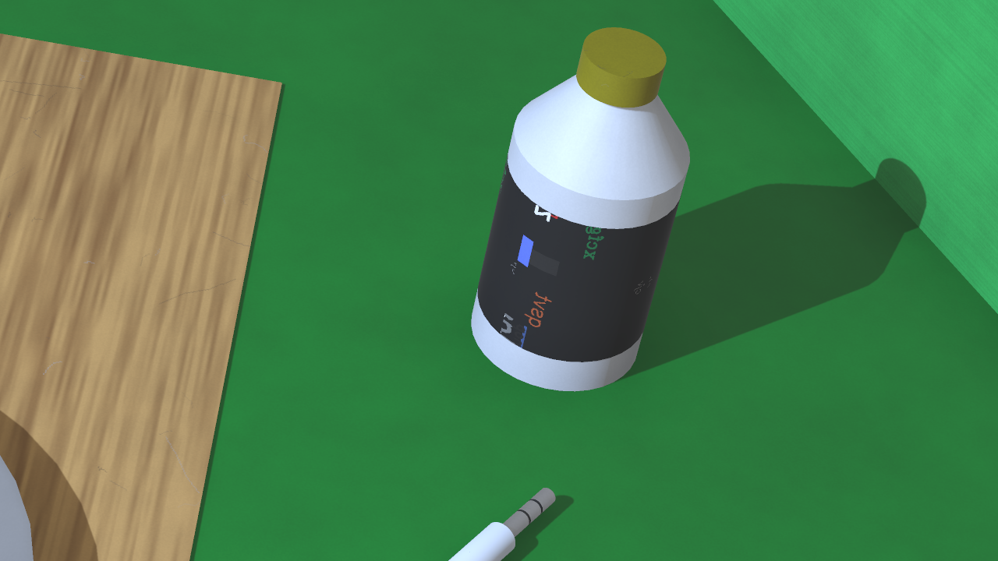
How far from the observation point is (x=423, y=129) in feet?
3.890

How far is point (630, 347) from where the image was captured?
1080mm

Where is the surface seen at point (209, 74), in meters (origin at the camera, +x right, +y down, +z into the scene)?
(-0.119, -0.085, 1.186)

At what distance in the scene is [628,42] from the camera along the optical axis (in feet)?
3.354

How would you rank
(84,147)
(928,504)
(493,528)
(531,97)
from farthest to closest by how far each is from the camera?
1. (531,97)
2. (84,147)
3. (928,504)
4. (493,528)

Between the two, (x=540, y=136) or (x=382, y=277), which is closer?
(x=540, y=136)

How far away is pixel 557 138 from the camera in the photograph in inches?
40.24

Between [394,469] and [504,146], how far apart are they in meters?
0.203

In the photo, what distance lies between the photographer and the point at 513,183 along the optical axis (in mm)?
1040

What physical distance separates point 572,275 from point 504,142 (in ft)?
0.522

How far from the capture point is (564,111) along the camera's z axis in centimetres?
102.3

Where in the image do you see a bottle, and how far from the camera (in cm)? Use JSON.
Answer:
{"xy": [582, 220], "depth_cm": 102.6}

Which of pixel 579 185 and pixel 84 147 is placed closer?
pixel 579 185

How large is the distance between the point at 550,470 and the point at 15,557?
0.682 ft

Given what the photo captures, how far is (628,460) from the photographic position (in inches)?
41.55

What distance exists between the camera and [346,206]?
113.9cm

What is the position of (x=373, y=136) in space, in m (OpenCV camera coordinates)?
(-0.051, -0.059, 1.176)

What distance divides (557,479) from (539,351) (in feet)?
0.173
